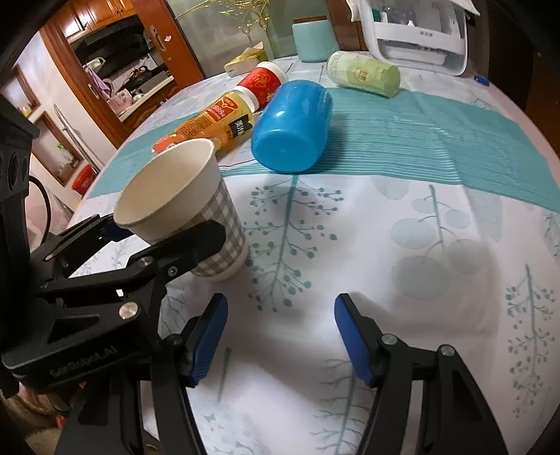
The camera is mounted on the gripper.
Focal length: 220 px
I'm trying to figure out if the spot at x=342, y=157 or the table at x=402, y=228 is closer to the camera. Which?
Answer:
the table at x=402, y=228
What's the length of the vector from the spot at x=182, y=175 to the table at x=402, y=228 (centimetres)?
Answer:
~16.2 centimetres
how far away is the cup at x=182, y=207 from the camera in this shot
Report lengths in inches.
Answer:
~3.5 inches
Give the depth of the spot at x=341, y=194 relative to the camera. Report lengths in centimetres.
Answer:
~17.0 centimetres
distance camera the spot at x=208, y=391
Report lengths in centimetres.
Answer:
~11.7 centimetres
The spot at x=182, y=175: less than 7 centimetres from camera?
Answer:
no
